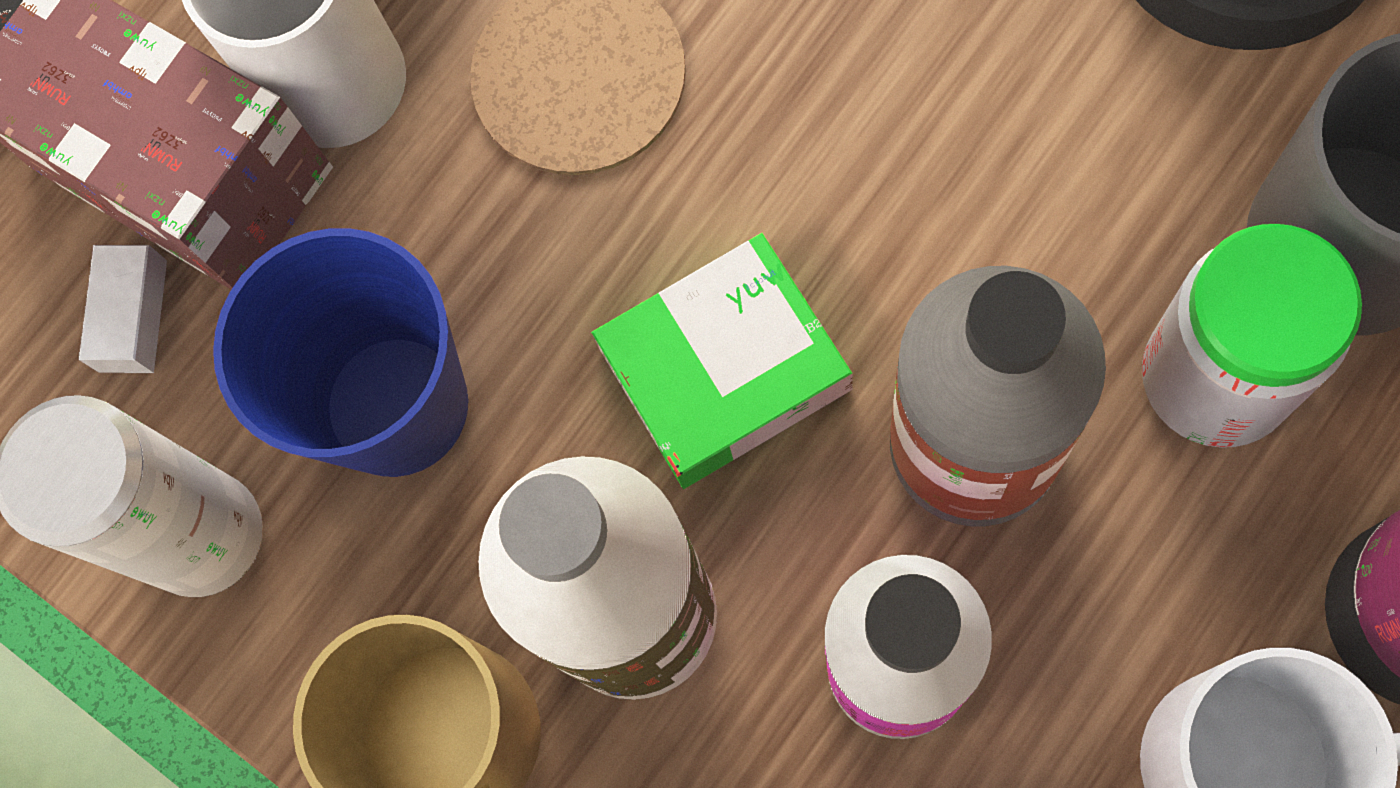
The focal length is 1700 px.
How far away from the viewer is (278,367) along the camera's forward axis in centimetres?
67.2

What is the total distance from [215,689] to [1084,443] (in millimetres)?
368

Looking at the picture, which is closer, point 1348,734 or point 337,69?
point 1348,734

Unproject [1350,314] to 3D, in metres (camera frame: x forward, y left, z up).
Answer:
(0.590, -0.226, 0.028)

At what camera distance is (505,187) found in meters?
0.740

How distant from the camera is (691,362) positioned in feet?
2.246

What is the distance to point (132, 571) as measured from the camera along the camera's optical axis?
0.634 meters

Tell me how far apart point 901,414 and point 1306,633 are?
0.640 ft

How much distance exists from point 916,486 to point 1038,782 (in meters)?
0.124

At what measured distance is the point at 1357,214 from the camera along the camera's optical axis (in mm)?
597

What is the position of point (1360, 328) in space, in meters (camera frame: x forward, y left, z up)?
(0.683, -0.265, 0.026)

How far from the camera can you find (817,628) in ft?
2.232

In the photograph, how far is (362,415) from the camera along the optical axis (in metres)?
0.714

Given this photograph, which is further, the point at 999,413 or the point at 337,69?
the point at 337,69

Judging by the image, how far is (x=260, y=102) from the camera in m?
0.677

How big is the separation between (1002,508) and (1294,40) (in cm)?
24.6

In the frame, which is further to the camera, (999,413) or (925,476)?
(925,476)
